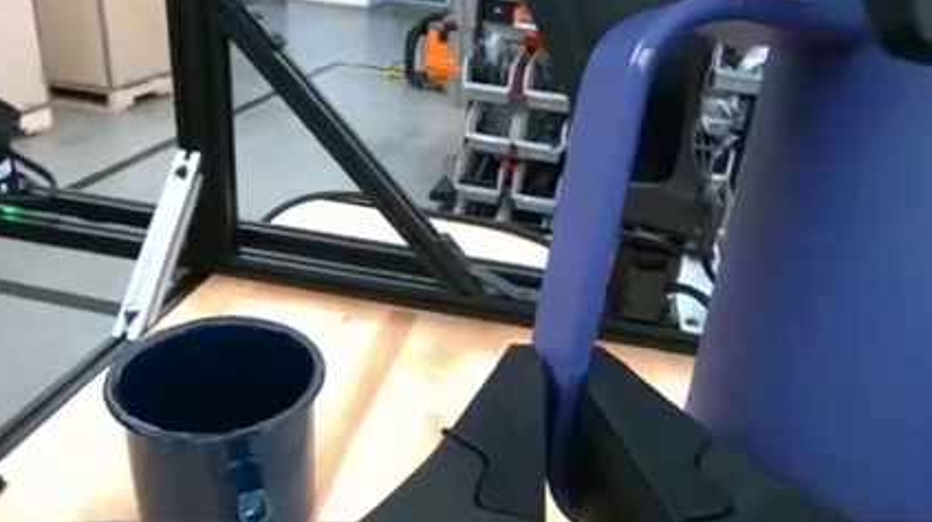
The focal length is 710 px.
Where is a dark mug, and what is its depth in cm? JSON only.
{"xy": [214, 382], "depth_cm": 38.2}
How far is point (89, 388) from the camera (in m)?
0.455
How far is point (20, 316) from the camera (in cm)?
191.2
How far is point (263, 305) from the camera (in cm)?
56.5
